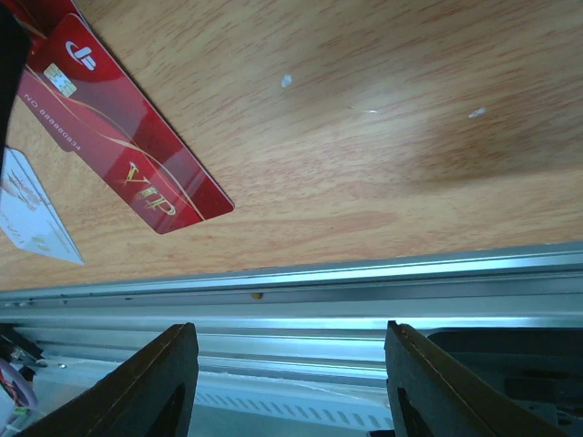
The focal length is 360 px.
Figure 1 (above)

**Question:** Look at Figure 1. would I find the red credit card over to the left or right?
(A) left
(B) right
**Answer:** A

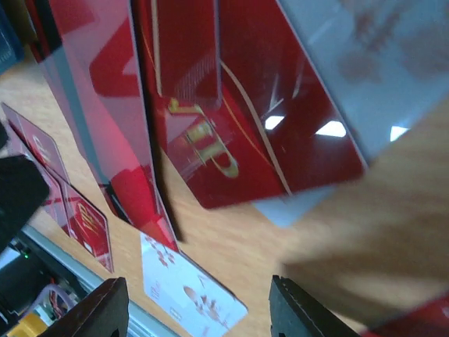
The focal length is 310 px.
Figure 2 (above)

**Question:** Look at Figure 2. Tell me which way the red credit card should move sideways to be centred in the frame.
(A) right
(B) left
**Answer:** A

